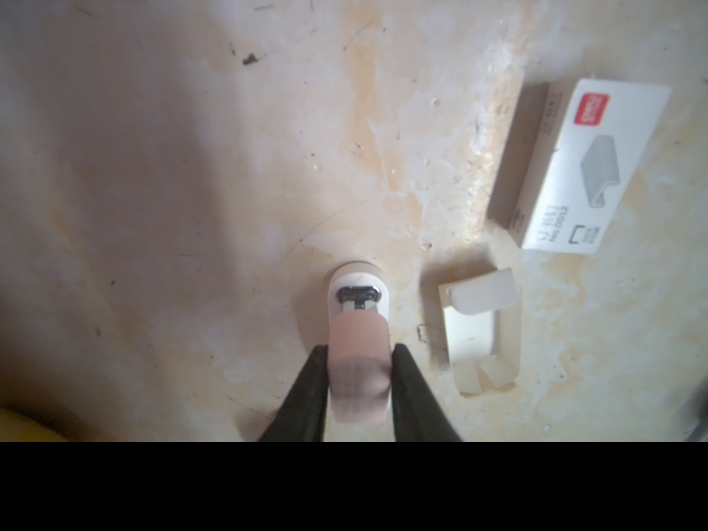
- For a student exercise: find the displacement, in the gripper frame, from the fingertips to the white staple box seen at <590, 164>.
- right: 77 millimetres, up: 66 millimetres and forward: 19 millimetres
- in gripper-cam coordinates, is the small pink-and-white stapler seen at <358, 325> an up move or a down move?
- up
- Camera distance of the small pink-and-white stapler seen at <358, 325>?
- 89 millimetres
